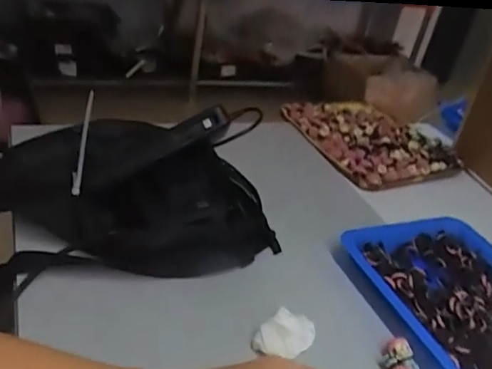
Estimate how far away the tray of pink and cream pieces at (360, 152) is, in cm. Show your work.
Edges: (285, 104), (448, 176)
Physical size ~ 27.4 cm
Size in pixels = sqrt((448 - 285)**2 + (176 - 104)**2) = 178 px
Focal length ~ 500 px
Distance from the camera = focal length * physical size / size in pixels = 500 * 27.4 / 178 = 77.0 cm
